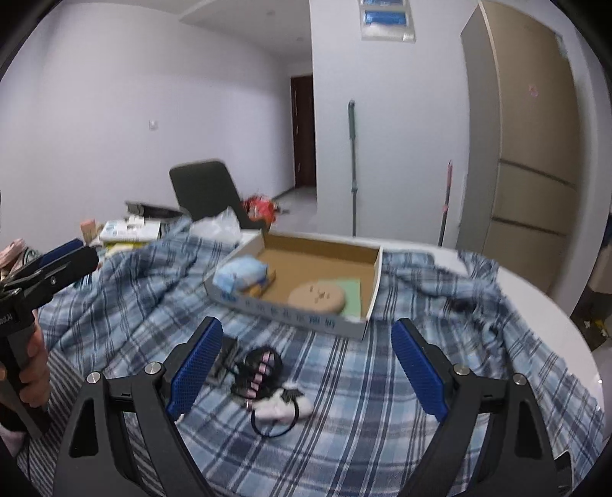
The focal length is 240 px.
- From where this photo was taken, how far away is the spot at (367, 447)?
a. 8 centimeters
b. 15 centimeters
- b
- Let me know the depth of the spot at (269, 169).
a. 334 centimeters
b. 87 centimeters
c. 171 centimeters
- a
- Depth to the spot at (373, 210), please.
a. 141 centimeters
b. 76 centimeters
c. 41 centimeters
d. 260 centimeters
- a
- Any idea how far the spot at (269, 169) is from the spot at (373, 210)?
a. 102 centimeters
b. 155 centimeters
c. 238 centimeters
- c
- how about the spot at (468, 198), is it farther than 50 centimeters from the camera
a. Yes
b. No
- a
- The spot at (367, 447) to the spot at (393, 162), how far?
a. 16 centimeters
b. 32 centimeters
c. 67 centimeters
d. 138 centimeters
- d
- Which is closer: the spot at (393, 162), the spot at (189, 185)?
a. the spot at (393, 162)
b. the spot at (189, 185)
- b
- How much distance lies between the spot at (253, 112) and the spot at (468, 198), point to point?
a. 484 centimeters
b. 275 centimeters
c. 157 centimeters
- b
